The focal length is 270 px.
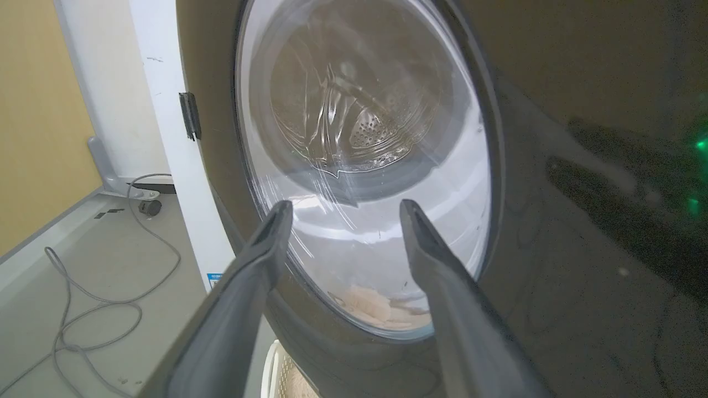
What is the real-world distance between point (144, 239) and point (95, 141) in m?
0.37

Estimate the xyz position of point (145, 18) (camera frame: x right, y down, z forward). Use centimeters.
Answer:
(-25.1, -21.4, 31.7)

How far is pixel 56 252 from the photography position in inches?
29.60

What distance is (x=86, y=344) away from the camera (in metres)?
0.54

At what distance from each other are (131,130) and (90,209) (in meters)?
0.30

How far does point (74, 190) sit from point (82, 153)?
119mm

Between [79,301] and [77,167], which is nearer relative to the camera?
[79,301]

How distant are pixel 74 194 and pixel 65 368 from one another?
55.1 cm

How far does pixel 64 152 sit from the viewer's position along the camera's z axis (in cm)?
76.7

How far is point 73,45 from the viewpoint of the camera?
0.74 meters

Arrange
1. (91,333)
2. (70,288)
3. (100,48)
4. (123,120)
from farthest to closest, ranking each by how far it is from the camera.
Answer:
1. (123,120)
2. (100,48)
3. (70,288)
4. (91,333)

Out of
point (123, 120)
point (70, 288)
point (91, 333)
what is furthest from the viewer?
point (123, 120)

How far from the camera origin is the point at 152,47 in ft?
1.09

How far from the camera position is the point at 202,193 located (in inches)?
17.59

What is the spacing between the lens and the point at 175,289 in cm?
67.4

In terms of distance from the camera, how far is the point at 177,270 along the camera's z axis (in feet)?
2.38

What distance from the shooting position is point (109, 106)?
85.3 cm

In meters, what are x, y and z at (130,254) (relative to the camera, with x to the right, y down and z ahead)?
(-0.636, 0.179, 0.765)

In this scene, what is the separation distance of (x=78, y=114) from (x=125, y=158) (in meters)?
0.20

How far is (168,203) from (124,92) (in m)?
0.40

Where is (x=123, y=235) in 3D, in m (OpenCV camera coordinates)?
(-0.717, 0.135, 0.836)

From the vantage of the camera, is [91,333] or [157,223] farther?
[157,223]
